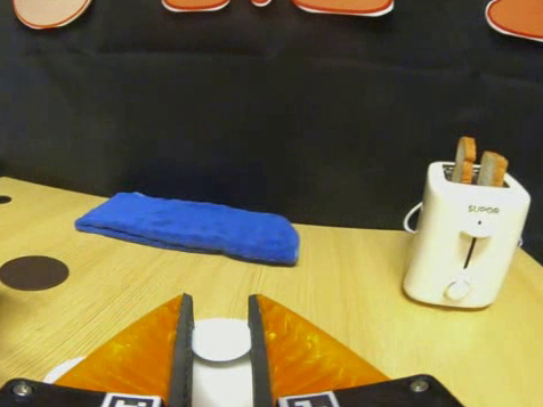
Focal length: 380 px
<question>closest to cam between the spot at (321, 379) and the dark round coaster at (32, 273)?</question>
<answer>spot at (321, 379)</answer>
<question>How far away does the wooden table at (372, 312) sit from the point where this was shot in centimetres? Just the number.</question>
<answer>41.2</answer>
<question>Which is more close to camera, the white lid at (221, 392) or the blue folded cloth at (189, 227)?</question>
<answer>white lid</answer>
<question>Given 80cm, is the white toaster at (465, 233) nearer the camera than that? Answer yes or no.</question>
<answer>Yes</answer>
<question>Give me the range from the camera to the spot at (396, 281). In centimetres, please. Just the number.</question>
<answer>48.2</answer>
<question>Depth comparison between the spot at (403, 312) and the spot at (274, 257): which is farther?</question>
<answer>spot at (274, 257)</answer>
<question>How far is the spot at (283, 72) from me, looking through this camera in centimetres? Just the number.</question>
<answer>54.4</answer>
